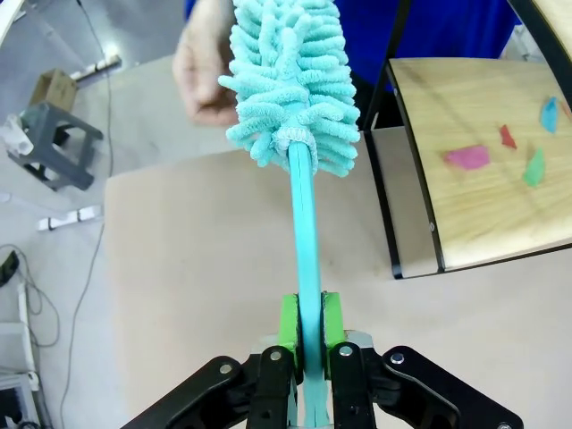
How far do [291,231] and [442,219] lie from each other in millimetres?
209

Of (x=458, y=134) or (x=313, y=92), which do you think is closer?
(x=313, y=92)

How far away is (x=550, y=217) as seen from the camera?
22.9 centimetres

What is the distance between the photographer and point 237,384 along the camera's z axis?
3.79 inches

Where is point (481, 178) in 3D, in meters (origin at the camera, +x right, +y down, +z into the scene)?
(0.164, -0.036, 0.243)

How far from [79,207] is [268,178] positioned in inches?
57.79

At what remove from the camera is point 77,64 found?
165.5 centimetres

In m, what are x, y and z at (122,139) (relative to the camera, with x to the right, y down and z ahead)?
(-0.863, -0.415, 1.497)

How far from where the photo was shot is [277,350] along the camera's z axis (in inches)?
4.18

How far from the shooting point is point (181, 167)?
0.44 m

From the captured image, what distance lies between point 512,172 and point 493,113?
2.40 inches

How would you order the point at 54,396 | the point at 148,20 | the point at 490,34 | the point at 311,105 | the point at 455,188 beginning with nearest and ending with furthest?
the point at 311,105
the point at 455,188
the point at 490,34
the point at 54,396
the point at 148,20

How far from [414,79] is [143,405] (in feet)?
1.70

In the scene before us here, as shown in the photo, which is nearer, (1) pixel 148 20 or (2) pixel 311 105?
(2) pixel 311 105

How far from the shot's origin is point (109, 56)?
5.374 ft

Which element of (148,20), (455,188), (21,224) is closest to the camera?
(455,188)

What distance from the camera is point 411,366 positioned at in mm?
92

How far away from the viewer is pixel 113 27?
170.0 centimetres

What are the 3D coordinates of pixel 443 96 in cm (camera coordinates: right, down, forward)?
(14.2, -11.4, 26.1)

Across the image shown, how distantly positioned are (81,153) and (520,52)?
251.9 cm

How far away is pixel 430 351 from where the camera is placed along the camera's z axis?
1.193ft

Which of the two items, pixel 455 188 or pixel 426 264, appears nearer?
pixel 455 188

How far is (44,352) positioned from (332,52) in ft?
6.27
